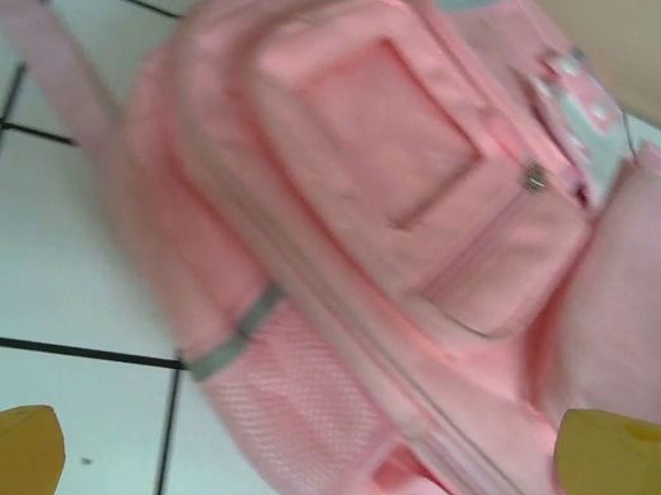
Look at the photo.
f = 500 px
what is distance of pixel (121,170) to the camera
19.2 centimeters
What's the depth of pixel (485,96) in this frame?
24.9 centimeters
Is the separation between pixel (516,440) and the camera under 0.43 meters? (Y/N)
Y
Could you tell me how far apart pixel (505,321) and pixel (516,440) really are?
4.5 centimeters
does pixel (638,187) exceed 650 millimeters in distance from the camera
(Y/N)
N
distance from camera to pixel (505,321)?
19.7 centimeters
